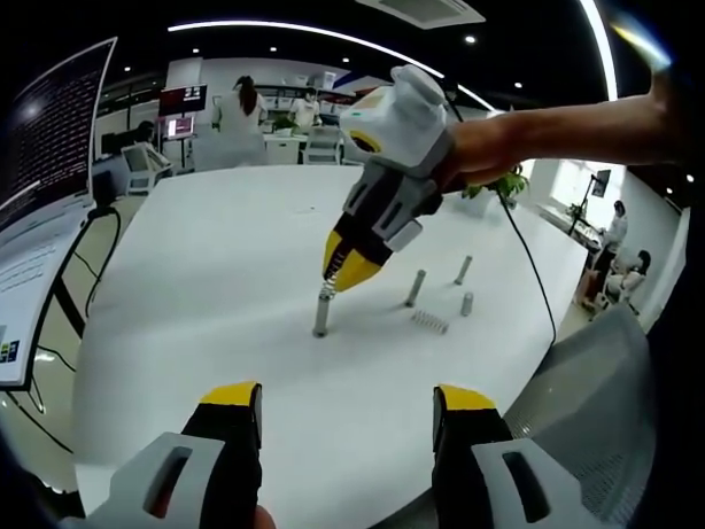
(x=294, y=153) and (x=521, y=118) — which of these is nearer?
(x=521, y=118)

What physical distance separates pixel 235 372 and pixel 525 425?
13.66 inches

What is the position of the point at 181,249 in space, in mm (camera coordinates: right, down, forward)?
(-319, -32, 374)

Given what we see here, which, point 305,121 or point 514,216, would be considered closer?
point 514,216

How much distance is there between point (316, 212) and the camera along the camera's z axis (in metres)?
0.597

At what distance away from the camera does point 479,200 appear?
0.847 metres

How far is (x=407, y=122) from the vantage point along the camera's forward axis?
0.145 meters

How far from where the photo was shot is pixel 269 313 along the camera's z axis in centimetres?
29.0

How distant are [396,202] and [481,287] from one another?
328 mm

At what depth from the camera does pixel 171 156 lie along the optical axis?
8.748 ft

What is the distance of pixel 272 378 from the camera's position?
217mm

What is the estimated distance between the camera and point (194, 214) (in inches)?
19.90

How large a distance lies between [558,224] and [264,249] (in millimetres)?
3449

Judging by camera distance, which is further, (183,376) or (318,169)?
(318,169)

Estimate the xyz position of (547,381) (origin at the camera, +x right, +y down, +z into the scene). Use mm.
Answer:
(300, 175, 250)

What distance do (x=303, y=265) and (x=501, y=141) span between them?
33.0cm

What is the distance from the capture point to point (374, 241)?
20.8 cm
